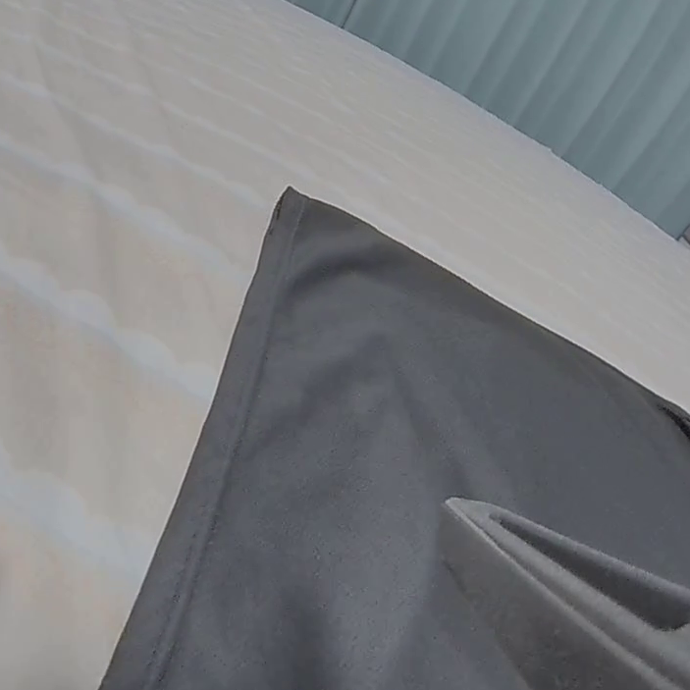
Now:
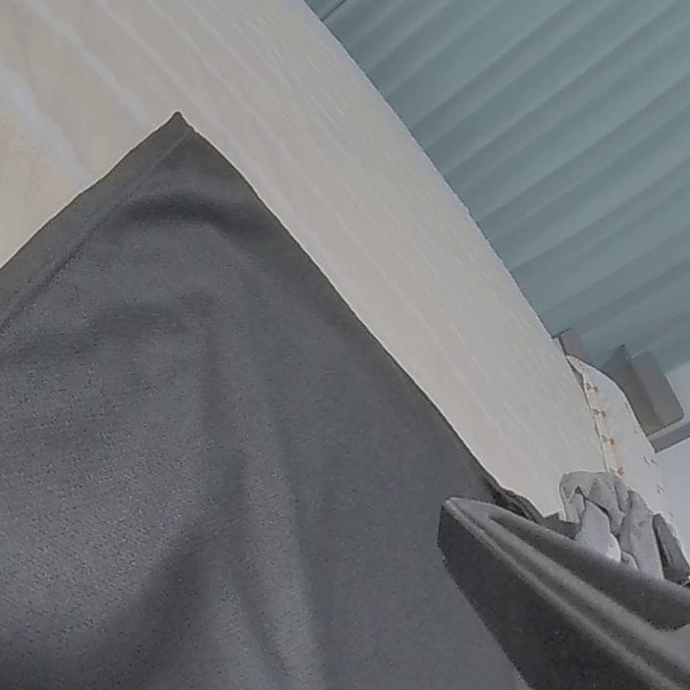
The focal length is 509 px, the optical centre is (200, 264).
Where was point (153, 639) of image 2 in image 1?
[445, 627]
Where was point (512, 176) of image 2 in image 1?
[578, 99]
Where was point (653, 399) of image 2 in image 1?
out of view
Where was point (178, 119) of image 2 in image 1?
[290, 192]
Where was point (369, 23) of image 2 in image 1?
[386, 11]
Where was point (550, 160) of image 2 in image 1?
[607, 69]
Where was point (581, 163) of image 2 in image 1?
[637, 59]
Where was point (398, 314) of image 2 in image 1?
[532, 284]
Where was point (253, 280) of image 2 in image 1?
[407, 307]
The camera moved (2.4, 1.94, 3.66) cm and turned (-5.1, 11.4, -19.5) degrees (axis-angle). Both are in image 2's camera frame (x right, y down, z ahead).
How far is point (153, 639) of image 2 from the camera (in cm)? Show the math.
In image 1: (445, 627)
Lens distortion: too large to triangulate
Estimated depth: about 12.8 cm
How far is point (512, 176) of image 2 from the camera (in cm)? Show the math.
In image 1: (578, 99)
Lens distortion: too large to triangulate
Estimated depth: about 137.3 cm
